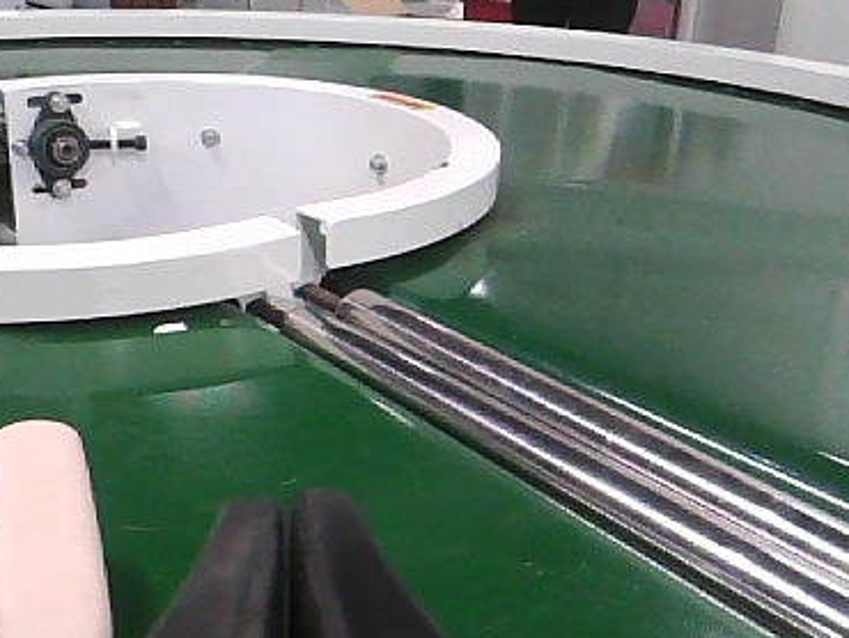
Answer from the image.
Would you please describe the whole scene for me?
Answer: The view looks over a shiny green surface, which appears to be a curved conveyor, bordered by white inner and outer rims, with two polished metal rollers running across it. Dark gripper fingers are at the bottom edge, and a pale pinkish object with a rounded end is at the lower left. Bolts and a dark metal fitting are visible on the inner white wall, and part of a person in dark clothing seems to be in the background.
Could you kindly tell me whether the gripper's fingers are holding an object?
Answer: No, the gripper's fingers do not appear to be holding anything.
I need the distance between the fingertips and the point seen at (42, 586). [inches]
Answer: 8.5 inches
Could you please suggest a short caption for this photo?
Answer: A gripper is poised above a glossy green curved surface with shiny metal rollers and white rims.
